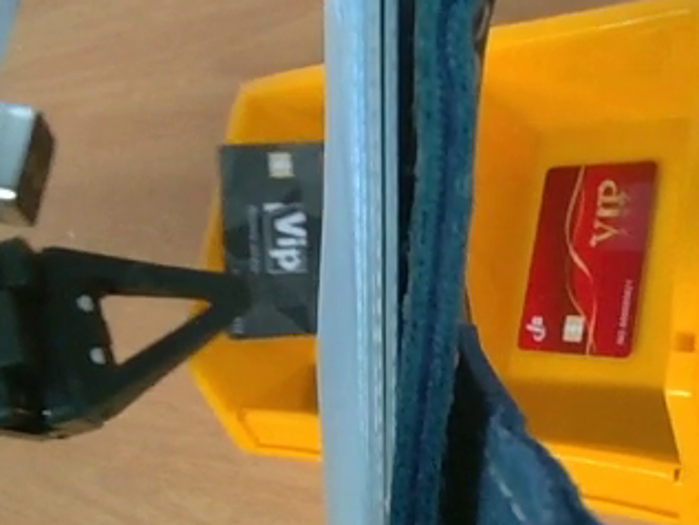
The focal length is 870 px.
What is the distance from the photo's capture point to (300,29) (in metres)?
0.55

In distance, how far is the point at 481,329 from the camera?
0.38m

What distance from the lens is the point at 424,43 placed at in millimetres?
72

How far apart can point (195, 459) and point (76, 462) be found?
0.381ft

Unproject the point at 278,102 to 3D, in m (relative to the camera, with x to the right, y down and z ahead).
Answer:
(-0.034, -0.078, 0.425)

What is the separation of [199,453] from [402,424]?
1.450ft

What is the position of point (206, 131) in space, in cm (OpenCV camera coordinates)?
(-9.4, -8.7, 58.0)

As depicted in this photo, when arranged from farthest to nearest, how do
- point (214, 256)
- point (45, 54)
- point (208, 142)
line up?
1. point (45, 54)
2. point (208, 142)
3. point (214, 256)

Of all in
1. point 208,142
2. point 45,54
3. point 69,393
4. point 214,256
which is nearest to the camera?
point 69,393

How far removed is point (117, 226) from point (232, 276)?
280mm

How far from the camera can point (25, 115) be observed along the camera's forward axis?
0.35m

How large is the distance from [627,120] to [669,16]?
0.276 feet

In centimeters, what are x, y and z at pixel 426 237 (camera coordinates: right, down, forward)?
(0.7, -0.2, 7.5)

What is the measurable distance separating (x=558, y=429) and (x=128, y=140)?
0.41m

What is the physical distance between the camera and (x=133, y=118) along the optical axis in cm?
64.3

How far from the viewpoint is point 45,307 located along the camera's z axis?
1.085ft

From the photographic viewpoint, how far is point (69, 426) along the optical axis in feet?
1.08

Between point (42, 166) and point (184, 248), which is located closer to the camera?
point (42, 166)

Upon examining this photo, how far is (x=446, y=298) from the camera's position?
0.07m

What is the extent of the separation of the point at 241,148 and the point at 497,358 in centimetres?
14.4

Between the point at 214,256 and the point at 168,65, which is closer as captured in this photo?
the point at 214,256

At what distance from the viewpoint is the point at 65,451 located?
1.908ft

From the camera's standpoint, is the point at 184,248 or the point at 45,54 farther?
the point at 45,54
